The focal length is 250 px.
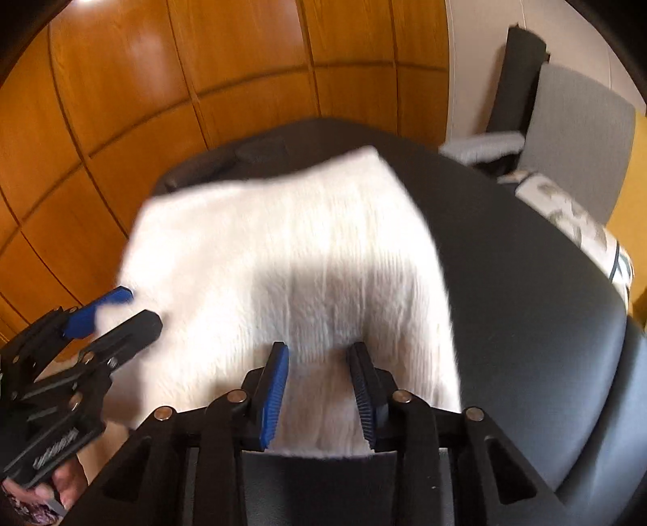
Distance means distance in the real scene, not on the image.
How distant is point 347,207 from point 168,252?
0.422ft

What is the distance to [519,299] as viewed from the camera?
0.166 m

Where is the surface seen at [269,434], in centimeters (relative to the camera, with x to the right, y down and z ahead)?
(-1.6, 4.9, 6.8)

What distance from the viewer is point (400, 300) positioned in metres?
0.117

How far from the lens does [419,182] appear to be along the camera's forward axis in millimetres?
298

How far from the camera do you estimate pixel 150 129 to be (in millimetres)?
462

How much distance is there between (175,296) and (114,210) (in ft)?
2.312

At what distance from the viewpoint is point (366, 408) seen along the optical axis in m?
0.076

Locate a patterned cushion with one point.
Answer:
(574, 218)

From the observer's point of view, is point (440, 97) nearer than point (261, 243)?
No

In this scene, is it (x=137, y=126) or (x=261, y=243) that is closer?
(x=261, y=243)

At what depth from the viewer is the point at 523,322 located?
0.152 meters

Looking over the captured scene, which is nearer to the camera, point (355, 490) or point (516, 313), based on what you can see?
point (355, 490)

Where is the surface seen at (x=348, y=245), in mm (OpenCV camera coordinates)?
(16, -19, 131)

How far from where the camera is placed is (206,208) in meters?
0.183

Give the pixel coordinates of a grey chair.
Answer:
(574, 134)

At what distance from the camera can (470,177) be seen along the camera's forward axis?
1.000 feet

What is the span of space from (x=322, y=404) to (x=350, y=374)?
0.021 meters

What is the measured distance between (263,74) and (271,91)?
0.208 ft
